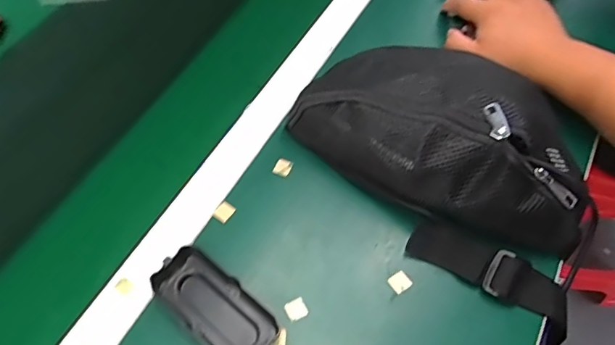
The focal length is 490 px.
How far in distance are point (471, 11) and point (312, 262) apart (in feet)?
1.112

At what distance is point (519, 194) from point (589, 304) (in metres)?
0.948

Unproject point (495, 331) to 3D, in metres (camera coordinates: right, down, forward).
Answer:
(0.156, 0.132, 0.406)

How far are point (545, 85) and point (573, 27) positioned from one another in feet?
0.934

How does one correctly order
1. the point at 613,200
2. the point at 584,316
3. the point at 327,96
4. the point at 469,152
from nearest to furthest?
1. the point at 469,152
2. the point at 327,96
3. the point at 613,200
4. the point at 584,316

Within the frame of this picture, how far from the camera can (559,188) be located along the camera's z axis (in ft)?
1.329

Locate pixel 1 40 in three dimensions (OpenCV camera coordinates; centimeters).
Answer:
(-38.3, -16.5, 61.3)

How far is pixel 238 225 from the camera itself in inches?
18.04

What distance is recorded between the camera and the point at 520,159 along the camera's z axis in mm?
392

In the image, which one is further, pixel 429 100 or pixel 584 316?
pixel 584 316

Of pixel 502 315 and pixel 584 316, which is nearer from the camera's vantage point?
pixel 502 315

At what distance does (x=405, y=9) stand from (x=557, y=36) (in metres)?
0.197

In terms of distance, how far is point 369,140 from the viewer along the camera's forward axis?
17.14 inches

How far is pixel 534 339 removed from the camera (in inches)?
15.81

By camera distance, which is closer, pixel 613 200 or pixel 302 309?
pixel 302 309

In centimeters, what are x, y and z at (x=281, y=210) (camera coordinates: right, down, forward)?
(-2.5, 3.6, 46.8)

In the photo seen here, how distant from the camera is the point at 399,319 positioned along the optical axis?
1.344 feet

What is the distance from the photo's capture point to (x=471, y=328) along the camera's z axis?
1.333ft

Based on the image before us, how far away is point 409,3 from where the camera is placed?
0.637 m

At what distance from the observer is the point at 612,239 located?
1.227m

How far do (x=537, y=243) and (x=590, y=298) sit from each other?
89.1 cm

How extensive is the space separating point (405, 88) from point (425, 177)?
3.29 inches

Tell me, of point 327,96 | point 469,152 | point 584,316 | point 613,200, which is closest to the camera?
point 469,152
